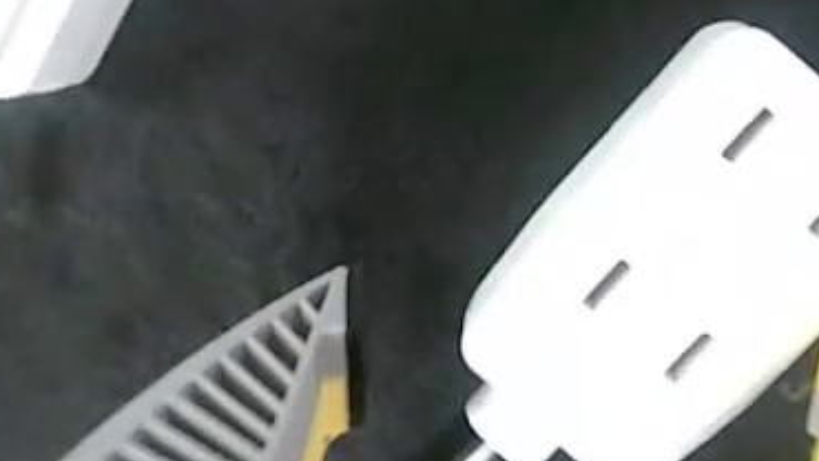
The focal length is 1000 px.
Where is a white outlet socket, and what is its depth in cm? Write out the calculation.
Location: (700, 255)
Edge pixels: (565, 179), (779, 372)
Size in pixels = √((779 - 565)² + (372 - 179)²) = 288 px
Physical size ≈ 3.2 cm
Distance = focal length × physical size / size in pixels = 1000 × 3.2 / 288 = 11.1 cm
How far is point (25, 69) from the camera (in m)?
0.11
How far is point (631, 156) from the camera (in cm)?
11.2
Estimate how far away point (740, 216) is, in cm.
11.0
